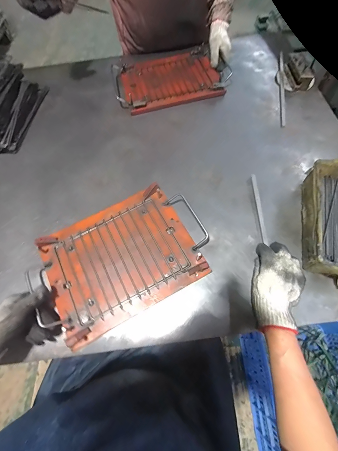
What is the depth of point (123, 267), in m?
0.47
